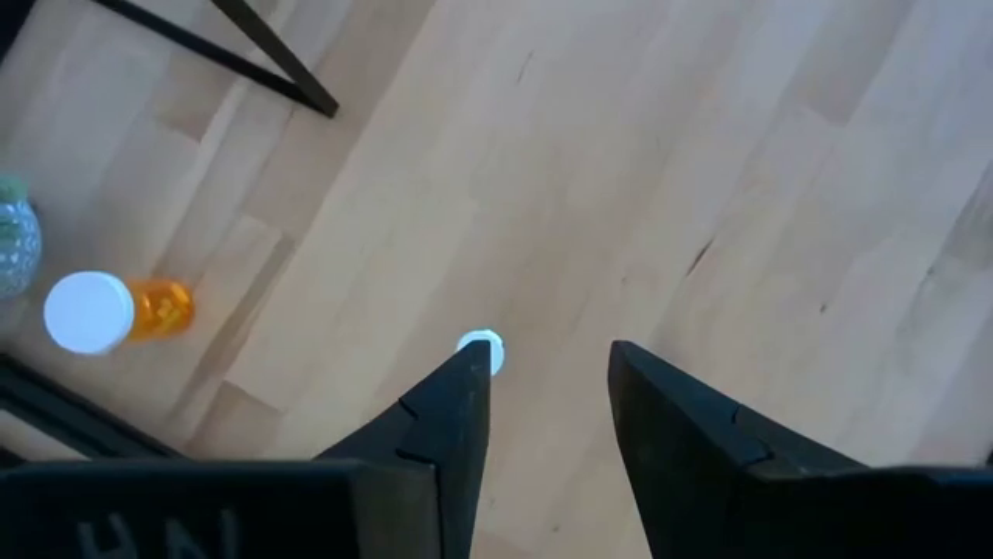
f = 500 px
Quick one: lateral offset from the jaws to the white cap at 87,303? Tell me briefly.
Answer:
Something like 23.7 centimetres left.
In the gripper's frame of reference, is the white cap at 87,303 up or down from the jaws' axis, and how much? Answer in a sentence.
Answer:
Go 4.8 centimetres down.
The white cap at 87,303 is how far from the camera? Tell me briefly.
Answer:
27.2 centimetres, roughly.
